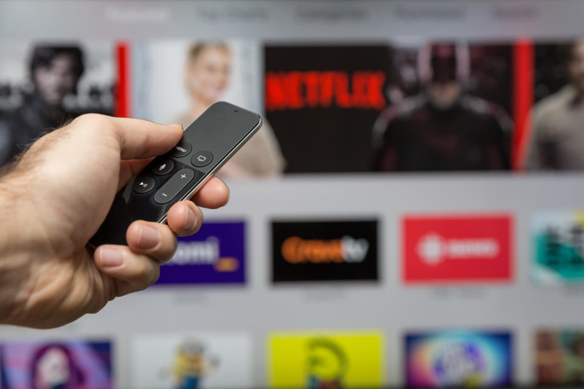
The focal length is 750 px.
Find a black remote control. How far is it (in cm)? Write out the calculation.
Position in the image: (179, 169)
Endpoints: (92, 245), (250, 111)
Span in the image = sqrt((250 - 92)**2 + (245 - 111)**2) = 207 px
Real span ~ 10.5 cm
Depth = focal length * real span / span in the image = 750 * 10.5 / 207 = 38.0 cm
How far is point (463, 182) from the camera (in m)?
0.541
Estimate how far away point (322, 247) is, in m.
0.543
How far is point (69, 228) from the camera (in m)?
0.361
